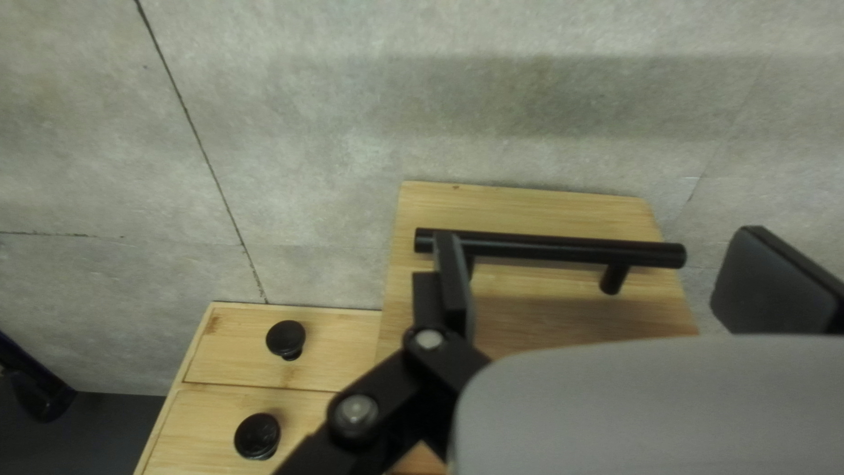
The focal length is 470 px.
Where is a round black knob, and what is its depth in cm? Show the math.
Location: (285, 335)
Opposite edges: (267, 333), (303, 344)
Size in pixels = √((303 − 267)² + (344 − 333)²) = 38 px
Real size ≈ 3.1 cm
Depth = focal length × real size / size in pixels = 470 × 3.1 / 38 = 38.3 cm
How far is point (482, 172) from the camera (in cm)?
29.8
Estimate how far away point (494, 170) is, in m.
0.297
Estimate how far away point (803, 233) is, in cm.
31.4
